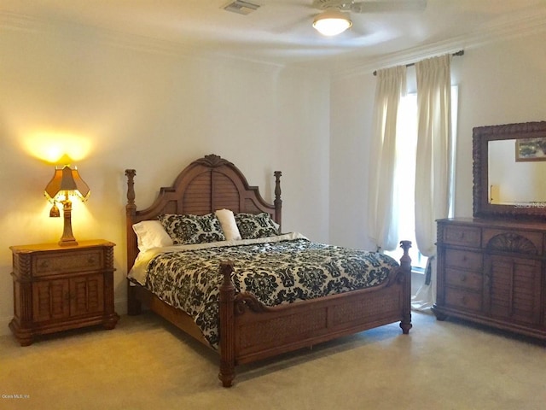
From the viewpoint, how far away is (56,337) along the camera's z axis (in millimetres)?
4004

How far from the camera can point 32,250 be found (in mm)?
3840

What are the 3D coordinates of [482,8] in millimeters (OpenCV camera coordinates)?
(1671, -1569, 3881)

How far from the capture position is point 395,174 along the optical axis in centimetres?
523

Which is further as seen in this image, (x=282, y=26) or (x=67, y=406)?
(x=282, y=26)

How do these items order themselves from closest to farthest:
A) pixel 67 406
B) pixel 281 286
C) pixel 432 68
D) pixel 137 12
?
pixel 67 406 < pixel 281 286 < pixel 137 12 < pixel 432 68

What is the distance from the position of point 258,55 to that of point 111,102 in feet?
5.46

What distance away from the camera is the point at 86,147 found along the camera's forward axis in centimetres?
448

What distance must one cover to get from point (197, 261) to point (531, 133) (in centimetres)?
301

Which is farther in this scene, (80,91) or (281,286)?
(80,91)

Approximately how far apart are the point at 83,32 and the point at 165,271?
231cm

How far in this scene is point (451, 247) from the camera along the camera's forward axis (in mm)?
4328

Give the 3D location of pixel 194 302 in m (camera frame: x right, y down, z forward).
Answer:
(-0.55, 0.68, 3.37)

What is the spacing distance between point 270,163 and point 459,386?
3294 millimetres

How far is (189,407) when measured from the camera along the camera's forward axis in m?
2.80

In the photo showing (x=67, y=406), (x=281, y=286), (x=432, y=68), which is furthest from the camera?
(x=432, y=68)

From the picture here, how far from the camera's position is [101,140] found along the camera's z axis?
4555 millimetres

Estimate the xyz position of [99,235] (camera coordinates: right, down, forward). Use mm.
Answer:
(-1633, 285, 4574)

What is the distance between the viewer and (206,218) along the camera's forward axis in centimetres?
477

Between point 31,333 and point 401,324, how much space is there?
299 cm

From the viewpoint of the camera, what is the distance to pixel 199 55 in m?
5.08

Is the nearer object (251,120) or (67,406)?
(67,406)

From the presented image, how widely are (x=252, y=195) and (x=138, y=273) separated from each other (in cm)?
161
